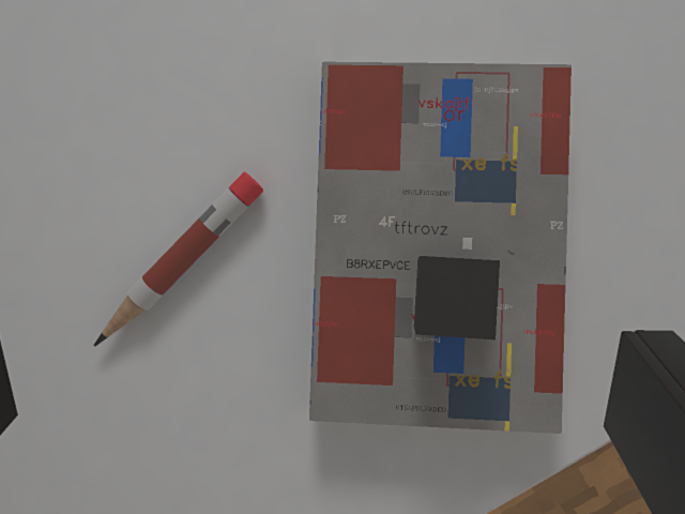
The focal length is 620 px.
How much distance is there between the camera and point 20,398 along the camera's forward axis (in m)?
0.383

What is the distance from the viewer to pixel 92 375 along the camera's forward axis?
14.93 inches

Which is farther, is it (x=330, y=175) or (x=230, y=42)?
(x=230, y=42)

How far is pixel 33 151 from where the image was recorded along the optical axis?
386 millimetres

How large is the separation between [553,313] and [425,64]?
15.3 centimetres

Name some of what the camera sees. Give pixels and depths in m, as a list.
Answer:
- book [440,197]: 0.338 m
- block [456,297]: 0.298 m
- marker [184,252]: 0.359 m

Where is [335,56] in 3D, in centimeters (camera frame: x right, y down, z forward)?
(-0.4, -12.1, 37.1)

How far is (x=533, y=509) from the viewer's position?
114.3 cm

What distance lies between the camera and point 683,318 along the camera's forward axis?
34.9 cm

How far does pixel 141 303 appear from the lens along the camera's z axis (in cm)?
36.2

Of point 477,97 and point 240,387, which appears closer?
point 477,97

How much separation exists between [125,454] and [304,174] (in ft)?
0.660

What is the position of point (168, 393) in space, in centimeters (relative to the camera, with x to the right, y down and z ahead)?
(-10.5, 8.2, 37.5)

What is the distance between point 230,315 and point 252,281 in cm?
2.4

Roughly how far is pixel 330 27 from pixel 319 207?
114mm

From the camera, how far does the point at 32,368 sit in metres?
0.383

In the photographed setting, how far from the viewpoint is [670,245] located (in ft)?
1.149
